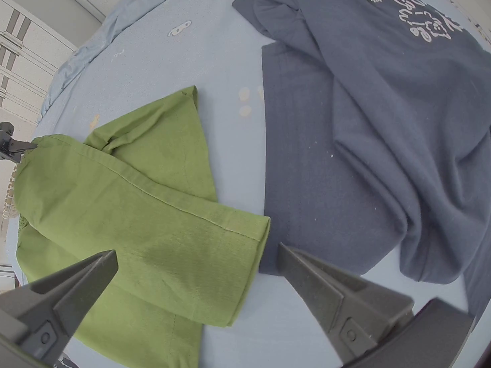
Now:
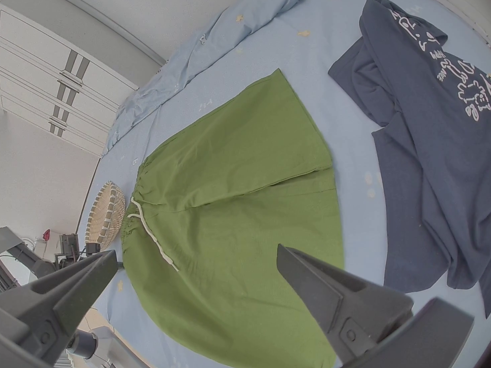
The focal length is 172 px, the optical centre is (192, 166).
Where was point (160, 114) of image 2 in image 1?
[85, 71]
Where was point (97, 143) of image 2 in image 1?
[38, 111]
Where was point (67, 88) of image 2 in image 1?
[7, 51]
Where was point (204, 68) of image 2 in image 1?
[131, 22]
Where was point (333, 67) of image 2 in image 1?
out of view
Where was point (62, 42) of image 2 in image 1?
[6, 1]
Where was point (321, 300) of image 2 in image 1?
on the gripper
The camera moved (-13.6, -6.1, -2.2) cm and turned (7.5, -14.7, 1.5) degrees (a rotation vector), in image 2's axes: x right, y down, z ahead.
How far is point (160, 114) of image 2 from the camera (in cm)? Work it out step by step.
In image 1: (85, 71)
Lens distortion: too large to triangulate
Depth ≈ 74.1 cm
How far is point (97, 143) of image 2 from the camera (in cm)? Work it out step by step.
In image 1: (38, 111)
Lens distortion: too large to triangulate
Depth ≈ 212.7 cm
